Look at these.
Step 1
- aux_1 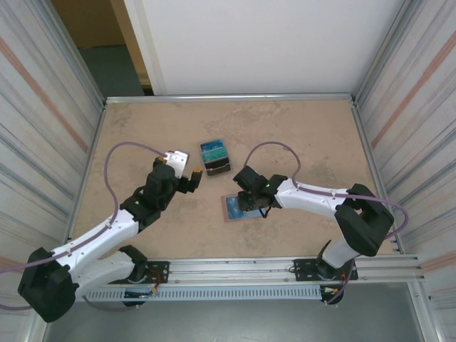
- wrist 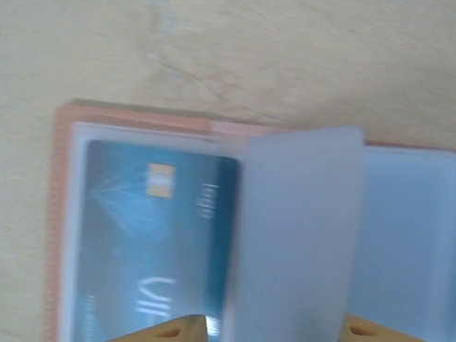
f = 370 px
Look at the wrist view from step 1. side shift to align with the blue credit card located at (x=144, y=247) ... 42 millimetres left
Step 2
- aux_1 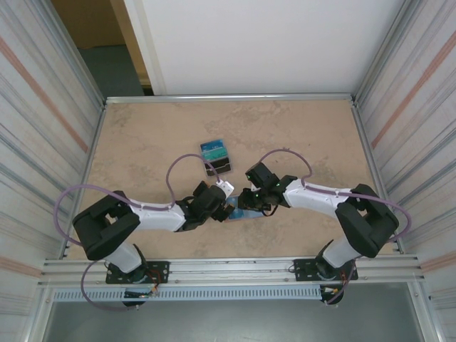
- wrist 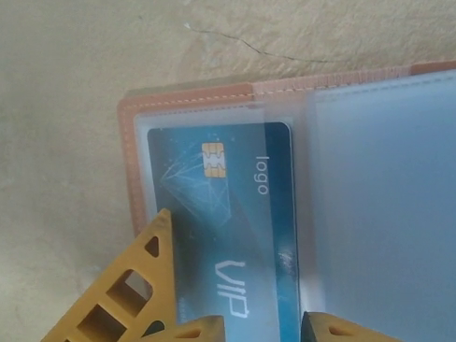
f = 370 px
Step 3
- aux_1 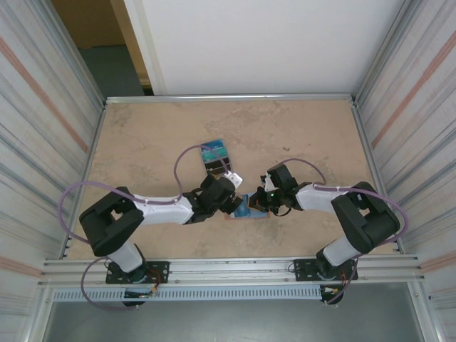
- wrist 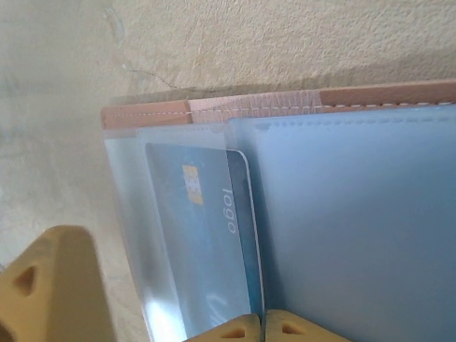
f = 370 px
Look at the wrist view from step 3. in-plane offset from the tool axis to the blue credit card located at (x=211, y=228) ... 15 millimetres left, 20 millimetres up
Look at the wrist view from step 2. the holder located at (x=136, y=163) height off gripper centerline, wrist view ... 20 millimetres up
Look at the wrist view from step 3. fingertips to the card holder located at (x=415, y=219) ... 52 millimetres
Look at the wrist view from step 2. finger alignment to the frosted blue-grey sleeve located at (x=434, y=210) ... 40 millimetres right, 31 millimetres up
